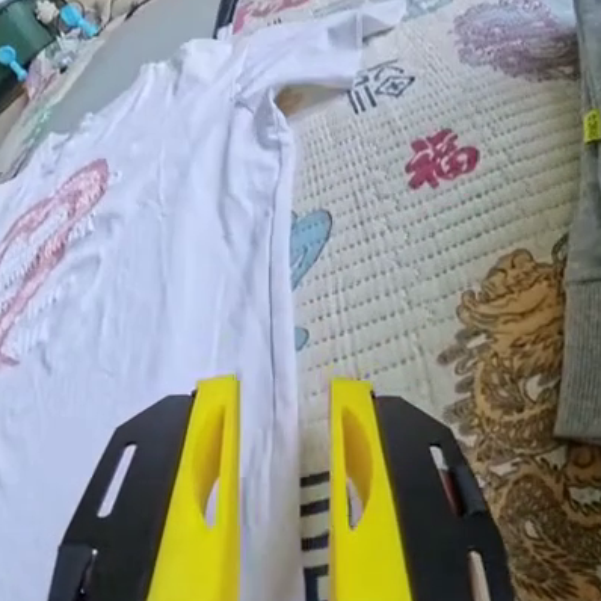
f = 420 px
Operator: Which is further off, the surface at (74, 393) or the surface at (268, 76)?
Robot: The surface at (268, 76).
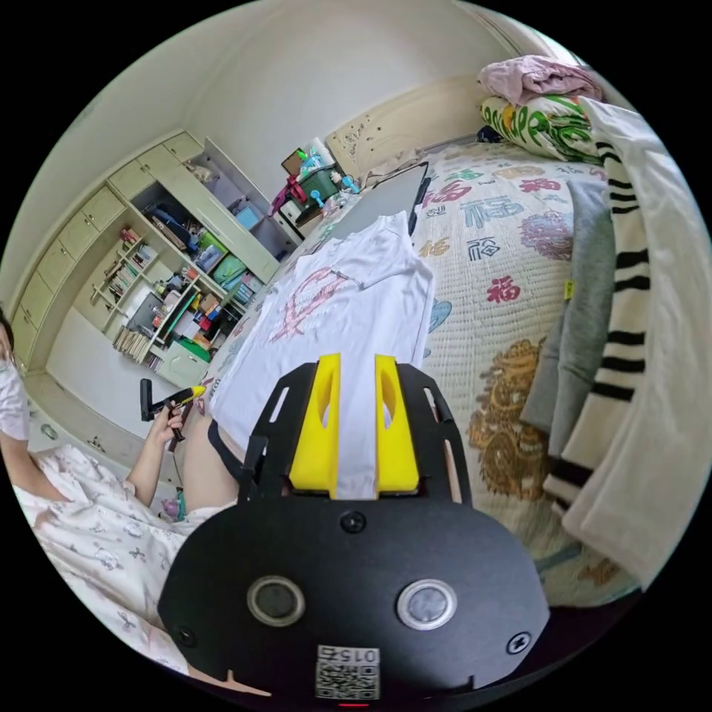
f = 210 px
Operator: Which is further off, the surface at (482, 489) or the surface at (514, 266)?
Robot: The surface at (514, 266).
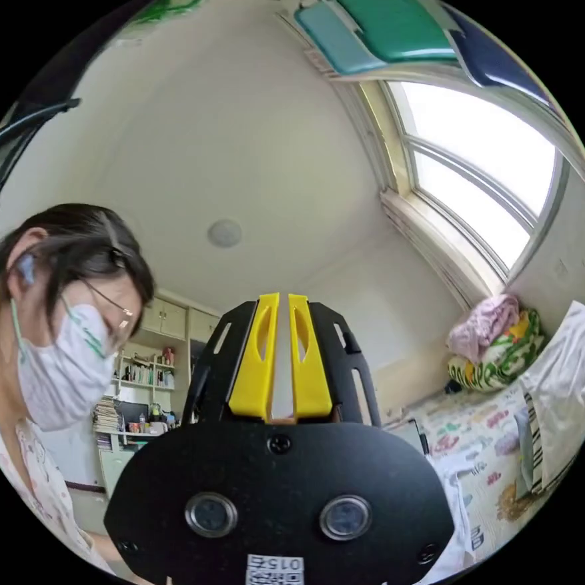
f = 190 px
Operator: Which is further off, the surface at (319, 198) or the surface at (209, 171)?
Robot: The surface at (319, 198).
